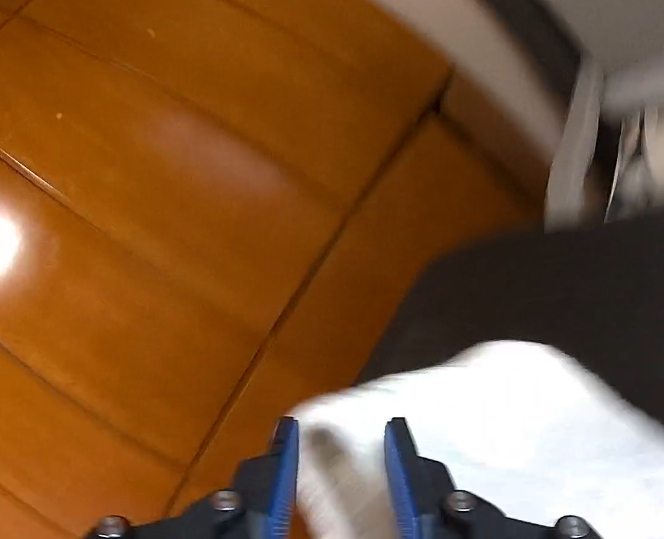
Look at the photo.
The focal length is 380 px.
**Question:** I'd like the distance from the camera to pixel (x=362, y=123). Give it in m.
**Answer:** The depth is 0.992 m.

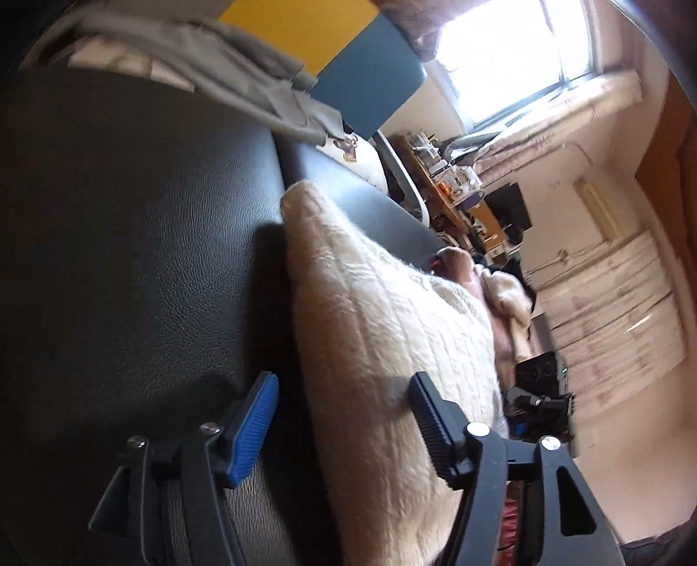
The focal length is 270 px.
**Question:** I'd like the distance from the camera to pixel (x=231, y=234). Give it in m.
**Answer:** The depth is 0.173 m.

